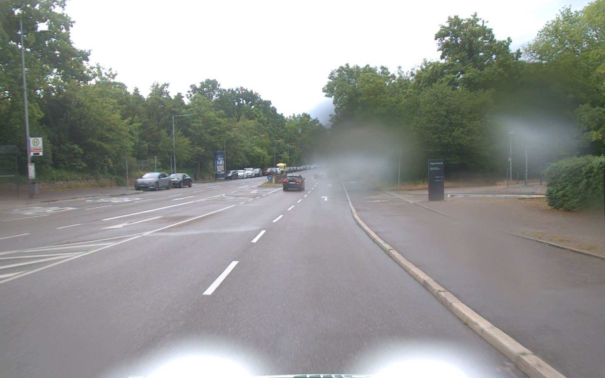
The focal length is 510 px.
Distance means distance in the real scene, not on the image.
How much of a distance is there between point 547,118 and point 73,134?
39938 millimetres

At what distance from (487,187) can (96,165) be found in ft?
115

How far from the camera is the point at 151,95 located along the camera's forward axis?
2982 inches

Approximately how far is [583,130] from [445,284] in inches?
651

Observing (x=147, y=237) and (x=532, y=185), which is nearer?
(x=147, y=237)

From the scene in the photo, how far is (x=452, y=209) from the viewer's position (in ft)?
69.2

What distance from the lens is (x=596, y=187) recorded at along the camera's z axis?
16371 mm

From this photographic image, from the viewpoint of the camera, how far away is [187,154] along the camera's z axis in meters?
66.0

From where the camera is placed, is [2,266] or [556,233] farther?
[556,233]

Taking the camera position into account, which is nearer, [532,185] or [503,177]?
[532,185]

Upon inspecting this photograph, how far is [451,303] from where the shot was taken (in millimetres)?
6637

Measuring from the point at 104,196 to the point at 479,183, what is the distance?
3057cm

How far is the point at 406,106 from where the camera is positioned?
148ft

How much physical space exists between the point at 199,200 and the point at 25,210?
10.4 m

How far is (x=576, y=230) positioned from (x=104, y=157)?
44622 millimetres

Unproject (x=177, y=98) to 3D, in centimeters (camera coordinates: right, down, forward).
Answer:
(-1853, -1194, 7266)

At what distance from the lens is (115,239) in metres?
13.0

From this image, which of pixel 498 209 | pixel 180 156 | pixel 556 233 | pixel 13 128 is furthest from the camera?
pixel 180 156

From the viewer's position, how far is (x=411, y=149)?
4216 centimetres

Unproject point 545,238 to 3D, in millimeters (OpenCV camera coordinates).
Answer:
(5247, 1106, 11229)

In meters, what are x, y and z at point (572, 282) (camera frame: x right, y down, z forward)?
(3.71, 1.28, 7.12)

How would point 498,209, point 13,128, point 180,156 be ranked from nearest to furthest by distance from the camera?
point 498,209 → point 13,128 → point 180,156

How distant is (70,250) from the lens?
11135 mm
